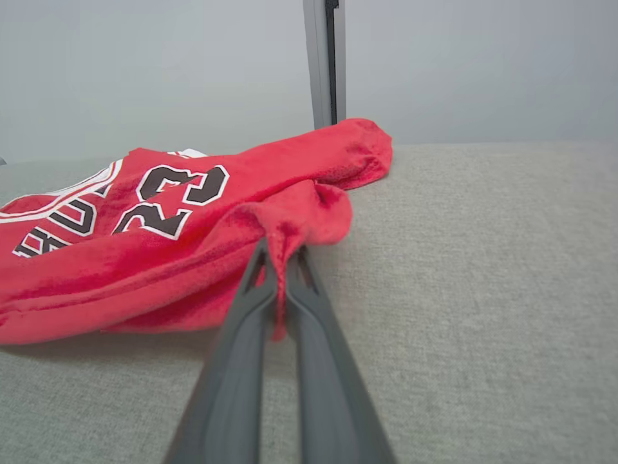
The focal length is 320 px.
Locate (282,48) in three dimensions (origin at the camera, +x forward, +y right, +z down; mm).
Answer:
(551, -47, -328)

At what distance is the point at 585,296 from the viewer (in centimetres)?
17.5

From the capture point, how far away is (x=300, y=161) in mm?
256

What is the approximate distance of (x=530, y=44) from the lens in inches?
19.23

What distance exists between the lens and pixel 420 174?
0.286 meters

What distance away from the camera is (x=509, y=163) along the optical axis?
29.6cm

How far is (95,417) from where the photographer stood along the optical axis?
14.3 centimetres

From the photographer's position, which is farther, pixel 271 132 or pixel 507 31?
pixel 271 132

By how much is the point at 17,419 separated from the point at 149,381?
7.1 centimetres

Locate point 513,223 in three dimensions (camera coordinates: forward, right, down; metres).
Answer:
(0.223, 0.139, -0.006)

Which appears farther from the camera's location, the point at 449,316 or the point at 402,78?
the point at 402,78

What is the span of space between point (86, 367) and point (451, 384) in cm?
18.7

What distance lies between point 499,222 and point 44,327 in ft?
0.963

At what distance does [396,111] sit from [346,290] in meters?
0.500

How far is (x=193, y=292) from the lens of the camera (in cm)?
15.1

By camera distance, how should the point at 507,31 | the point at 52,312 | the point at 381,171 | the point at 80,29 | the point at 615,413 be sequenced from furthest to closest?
the point at 80,29 → the point at 507,31 → the point at 381,171 → the point at 52,312 → the point at 615,413

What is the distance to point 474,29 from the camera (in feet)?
1.604

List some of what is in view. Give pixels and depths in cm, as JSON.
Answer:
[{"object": "garment", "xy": [143, 257], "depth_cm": 19.7}]
